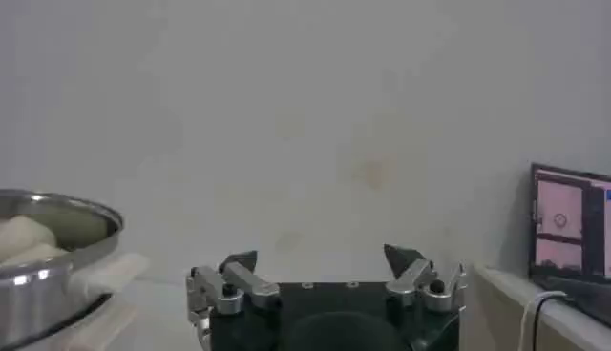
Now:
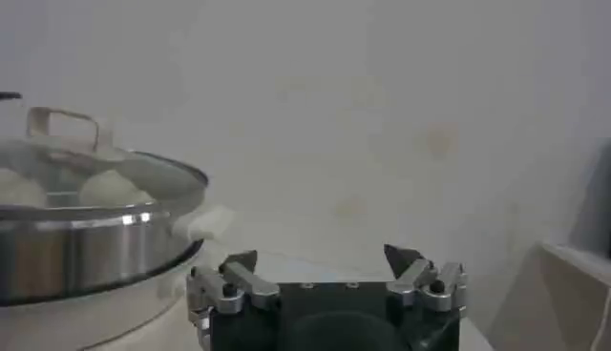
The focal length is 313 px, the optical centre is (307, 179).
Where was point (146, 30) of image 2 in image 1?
[80, 65]
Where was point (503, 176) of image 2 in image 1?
[435, 205]
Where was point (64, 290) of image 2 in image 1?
out of view
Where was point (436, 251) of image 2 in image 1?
[377, 279]
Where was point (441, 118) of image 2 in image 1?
[375, 152]
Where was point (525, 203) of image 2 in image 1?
[457, 229]
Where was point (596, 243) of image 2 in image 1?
[518, 265]
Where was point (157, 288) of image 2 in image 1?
[49, 349]
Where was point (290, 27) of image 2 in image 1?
[228, 65]
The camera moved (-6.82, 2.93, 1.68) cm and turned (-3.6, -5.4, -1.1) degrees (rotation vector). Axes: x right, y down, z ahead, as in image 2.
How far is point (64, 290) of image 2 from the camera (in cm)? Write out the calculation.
In image 1: out of view, so can't triangulate
Depth ~ 23.5 cm
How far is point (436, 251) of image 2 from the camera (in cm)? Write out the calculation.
In image 1: (377, 279)
Lens distortion: small
Without the rotation = (377, 279) rotated by (3.6, 5.4, 1.1) degrees = (405, 262)
Parallax in x = 405 - 436 = -31 px
Pixels from centre = 405 - 307 = 98 px
Depth = (focal length * move right - pixels from centre * move ahead) / parallax = (313 * (-6.82) - 98 * 1.68) / (-31) = (-2134.66 - 164.64) / (-31) = -2299.3 / (-31) = 74.2 cm
